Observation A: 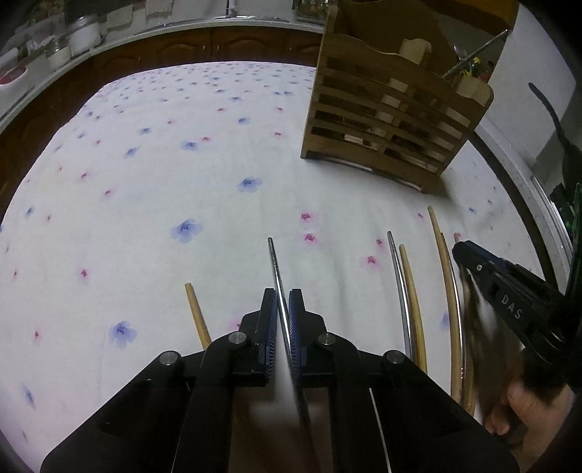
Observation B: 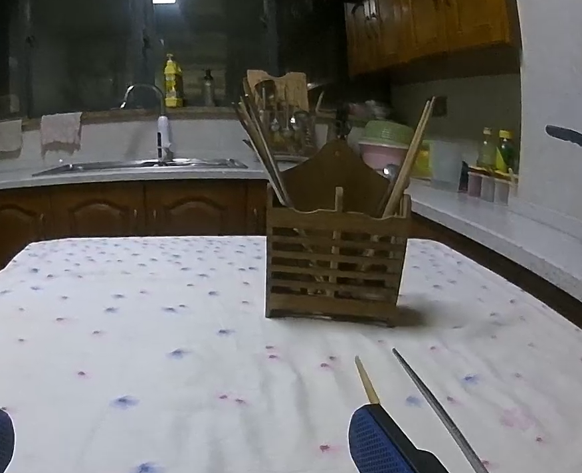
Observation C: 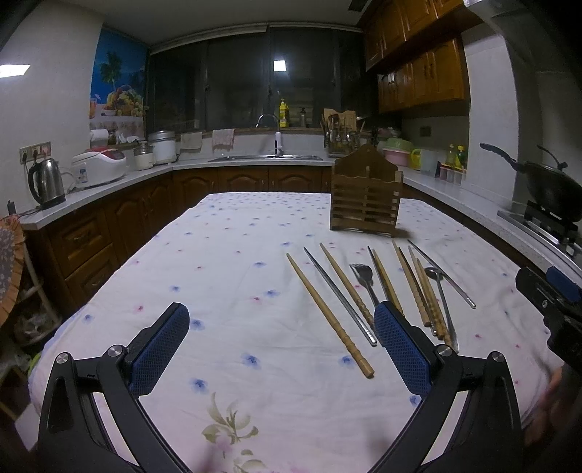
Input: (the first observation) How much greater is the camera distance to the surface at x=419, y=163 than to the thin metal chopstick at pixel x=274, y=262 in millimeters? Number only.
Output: 39
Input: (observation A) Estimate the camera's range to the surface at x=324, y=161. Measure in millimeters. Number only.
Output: 194
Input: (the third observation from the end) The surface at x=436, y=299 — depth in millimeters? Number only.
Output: 137
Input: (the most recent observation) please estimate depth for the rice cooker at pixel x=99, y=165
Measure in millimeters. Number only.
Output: 843
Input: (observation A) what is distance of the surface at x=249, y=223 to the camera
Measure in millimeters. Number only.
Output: 149
